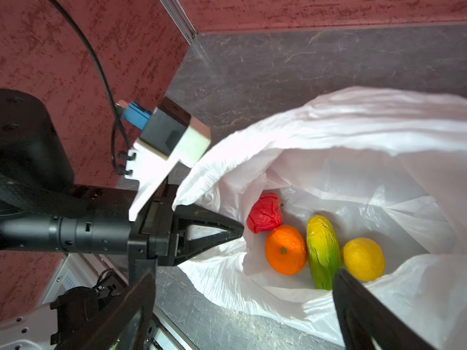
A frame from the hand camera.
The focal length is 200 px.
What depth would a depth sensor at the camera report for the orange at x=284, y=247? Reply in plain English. Approximately 31 centimetres.
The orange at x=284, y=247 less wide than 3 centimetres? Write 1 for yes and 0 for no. 0
